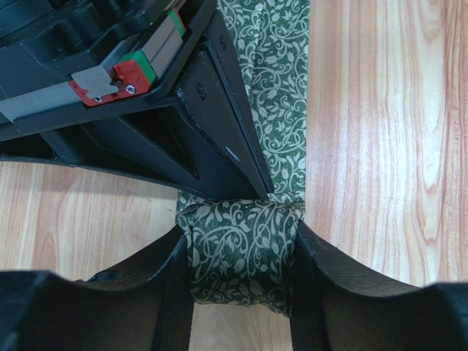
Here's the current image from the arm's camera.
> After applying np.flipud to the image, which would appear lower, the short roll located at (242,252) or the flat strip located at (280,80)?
the flat strip
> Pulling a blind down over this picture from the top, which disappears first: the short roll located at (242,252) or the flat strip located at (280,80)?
the flat strip
